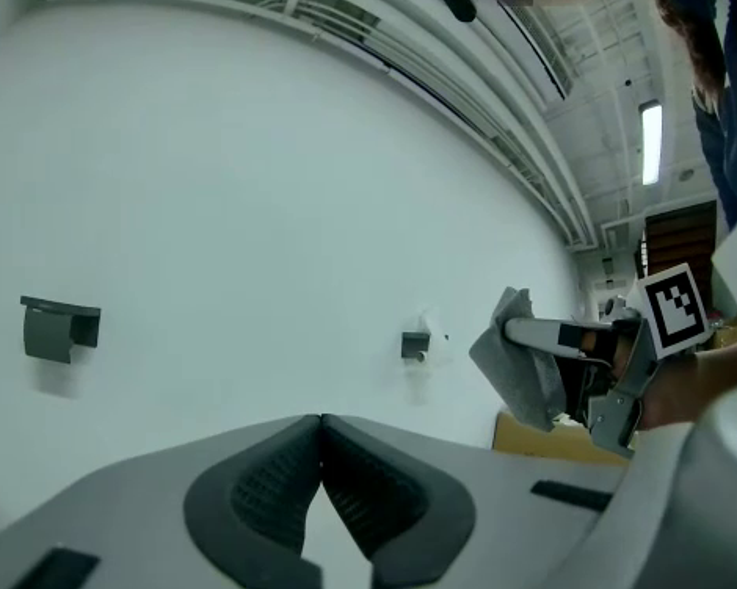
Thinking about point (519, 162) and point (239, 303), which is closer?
point (239, 303)

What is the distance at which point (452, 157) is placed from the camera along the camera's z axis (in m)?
1.416

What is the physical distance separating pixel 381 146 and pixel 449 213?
0.504 meters

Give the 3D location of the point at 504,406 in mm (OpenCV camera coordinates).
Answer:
(898, 710, 1397)

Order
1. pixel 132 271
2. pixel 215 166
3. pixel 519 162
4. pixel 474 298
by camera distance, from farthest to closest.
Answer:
1. pixel 519 162
2. pixel 474 298
3. pixel 215 166
4. pixel 132 271

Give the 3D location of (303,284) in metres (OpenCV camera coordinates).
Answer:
(-0.208, -0.034, 0.743)

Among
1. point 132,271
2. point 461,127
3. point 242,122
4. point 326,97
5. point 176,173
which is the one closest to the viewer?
point 132,271

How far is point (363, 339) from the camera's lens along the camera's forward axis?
0.853 m

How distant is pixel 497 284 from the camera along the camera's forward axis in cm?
147.0

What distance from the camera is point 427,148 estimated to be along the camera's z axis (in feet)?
4.168

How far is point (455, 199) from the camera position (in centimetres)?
132.7

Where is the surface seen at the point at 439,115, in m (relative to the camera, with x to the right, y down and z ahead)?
(0.548, -1.263, 1.468)

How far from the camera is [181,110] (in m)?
0.534

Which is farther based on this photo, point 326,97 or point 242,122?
point 326,97

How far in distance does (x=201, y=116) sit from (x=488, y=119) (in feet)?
6.410

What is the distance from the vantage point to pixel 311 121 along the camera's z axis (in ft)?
2.748

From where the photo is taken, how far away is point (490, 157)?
1.822 m

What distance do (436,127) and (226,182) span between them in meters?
1.407

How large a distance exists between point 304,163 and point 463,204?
0.983 m

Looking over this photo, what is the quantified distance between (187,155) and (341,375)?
892 mm

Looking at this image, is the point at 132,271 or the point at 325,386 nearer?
the point at 132,271

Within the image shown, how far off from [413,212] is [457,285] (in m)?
0.432

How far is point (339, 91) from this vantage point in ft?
3.143
